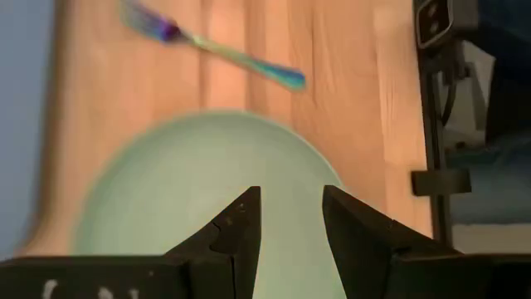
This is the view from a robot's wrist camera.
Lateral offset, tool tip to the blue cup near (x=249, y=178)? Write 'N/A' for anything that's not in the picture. N/A
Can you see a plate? Yes.
